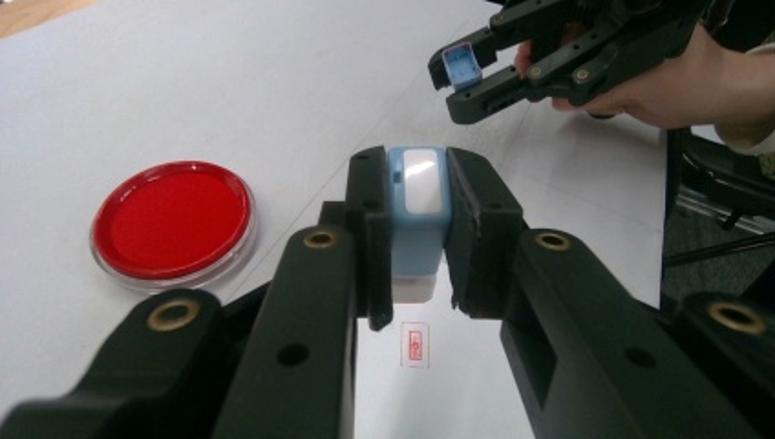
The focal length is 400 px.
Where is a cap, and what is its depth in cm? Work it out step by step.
Pixel: (459, 64)
Edges: (446, 71), (475, 62)
Size in the image = √((475 - 446)² + (71 - 62)²) = 30 px
Physical size ≈ 1.7 cm
Depth = focal length · physical size / size in the image = 400 · 1.7 / 30 = 22.7 cm
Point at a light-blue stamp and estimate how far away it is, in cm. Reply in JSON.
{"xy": [417, 196], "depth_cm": 9.8}
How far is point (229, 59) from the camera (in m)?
0.320
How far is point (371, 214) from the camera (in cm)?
8.1
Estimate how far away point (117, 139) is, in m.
0.253
